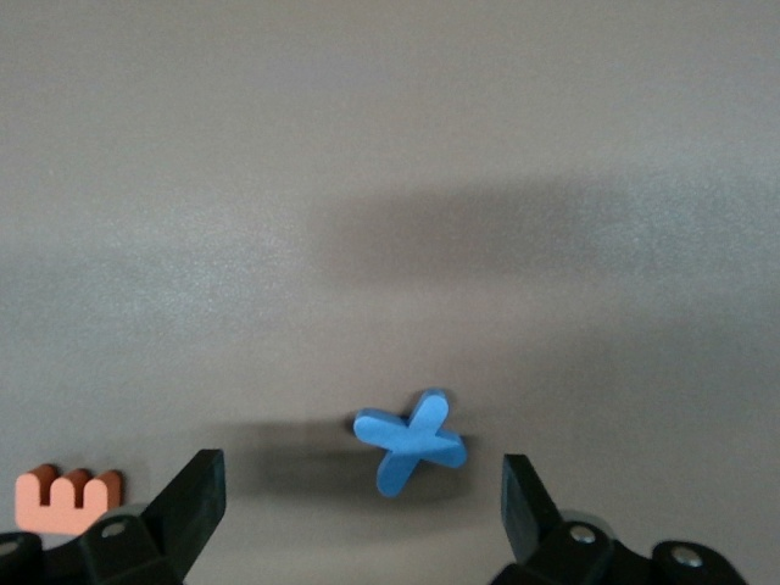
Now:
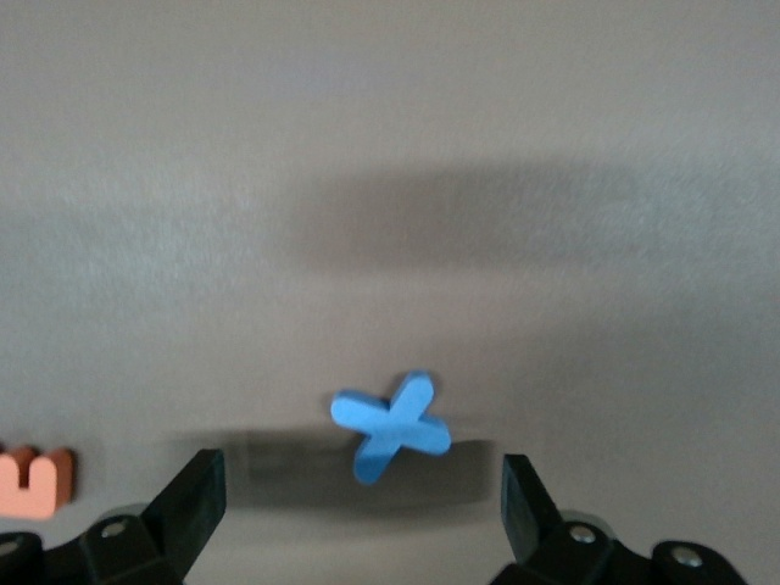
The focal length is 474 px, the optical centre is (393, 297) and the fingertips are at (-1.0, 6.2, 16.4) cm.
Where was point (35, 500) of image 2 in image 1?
[89, 518]
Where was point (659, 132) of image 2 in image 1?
[648, 157]
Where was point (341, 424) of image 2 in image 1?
[364, 440]
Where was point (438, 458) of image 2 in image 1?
[455, 470]
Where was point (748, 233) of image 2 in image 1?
[740, 248]
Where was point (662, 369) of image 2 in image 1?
[666, 380]
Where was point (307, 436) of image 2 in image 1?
[333, 451]
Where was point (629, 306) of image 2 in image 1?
[629, 321]
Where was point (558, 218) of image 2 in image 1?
[557, 242]
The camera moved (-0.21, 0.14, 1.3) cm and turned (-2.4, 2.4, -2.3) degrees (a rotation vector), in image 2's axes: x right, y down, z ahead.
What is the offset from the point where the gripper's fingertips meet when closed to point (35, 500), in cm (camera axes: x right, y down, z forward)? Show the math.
Same point in image 1: (89, 518)
Lens distortion: small
Without the rotation = (89, 518) rotated by (2.4, -2.4, 2.3) degrees = (58, 487)
Shift in x = 58 - 35 = 23 px
Pixels from centre = 58 - 393 = -335 px
Depth = (focal length * move right - pixels from centre * move ahead) / shift = (474 * (-0.21) - (-335) * 1.3) / 23 = (-99.54 - (-435.5)) / 23 = 335.96 / 23 = 14.6 cm
Right of the camera = (x - centre x) * depth / focal length = (35 - 393) * 14.6 / 474 = -11.0 cm
Down from the camera = (y - centre y) * depth / focal length = (500 - 297) * 14.6 / 474 = 6.3 cm
From the fingertips = (right, down, depth) - fingertips = (-11.0, 6.3, 14.6) - (-1.0, 6.2, 16.4) = (-10.0, 0.1, -1.8) cm
Would the fingertips close on that exact spot? no
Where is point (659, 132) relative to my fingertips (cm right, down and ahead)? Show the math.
Same point in image 1: (648, 157)
Lens distortion: small
Without the rotation = (648, 157) rotated by (2.4, -2.4, 2.3) degrees = (632, 148)
Shift in x = 632 - 659 = -27 px
Pixels from centre = 632 - 393 = 239 px
Depth = (focal length * move right - pixels from centre * move ahead) / shift = (474 * (-0.21) - 239 * 1.3) / (-27) = (-99.54 - 310.7) / (-27) = -410.24 / (-27) = 15.2 cm
Right of the camera = (x - centre x) * depth / focal length = (659 - 393) * 15.2 / 474 = 8.5 cm
Down from the camera = (y - centre y) * depth / focal length = (132 - 297) * 15.2 / 474 = -5.3 cm
From the fingertips = (right, down, depth) - fingertips = (8.5, -5.3, 15.2) - (-1.0, 6.2, 16.4) = (9.5, -11.5, -1.2) cm
Would the fingertips close on that exact spot? no
